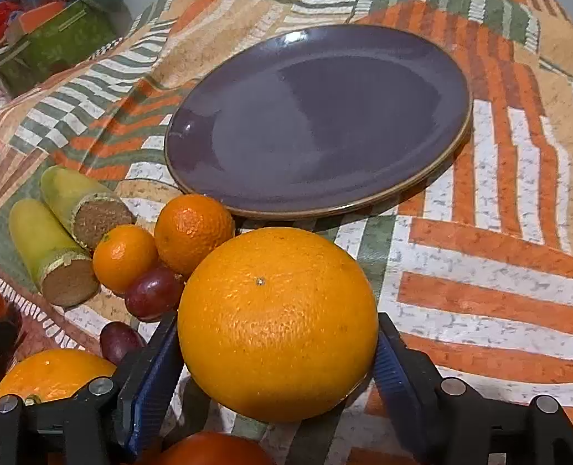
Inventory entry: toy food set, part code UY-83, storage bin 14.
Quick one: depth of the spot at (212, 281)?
The depth is 3.7 inches.
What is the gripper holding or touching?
It is holding a round orange fruit between its black fingers.
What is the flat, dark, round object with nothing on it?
It is an empty plate.
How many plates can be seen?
One
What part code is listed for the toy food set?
UY-83
